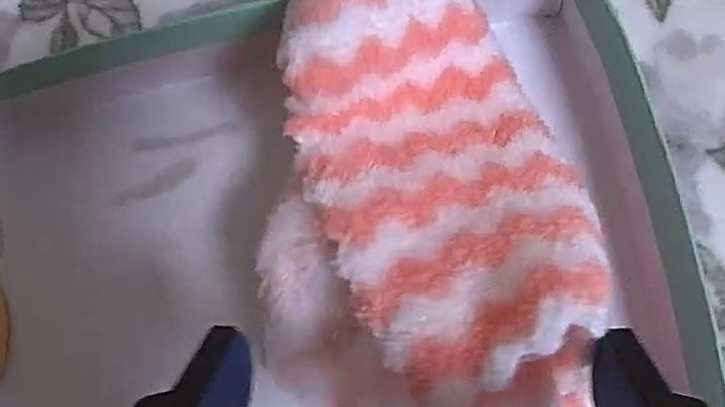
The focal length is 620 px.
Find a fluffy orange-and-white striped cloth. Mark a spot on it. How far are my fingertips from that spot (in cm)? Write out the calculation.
Where the fingertips would meet: pixel (419, 341), depth ≈ 12.9 cm
Fluffy orange-and-white striped cloth: pixel (434, 277), depth ≈ 12.9 cm
Ahead = object depth − fingertip depth = 12.9 − 12.9 = 0.0 cm
Right of the fingertips ≈ 0.3 cm
Down from the fingertips ≈ -1.4 cm
Straight-line distance = √(ahead² + right² + down²) = √(0.0² + 0.3² + (-1.4)²) = 1.4 cm
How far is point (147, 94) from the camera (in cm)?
19.1
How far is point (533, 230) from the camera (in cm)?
13.2
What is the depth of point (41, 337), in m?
0.167
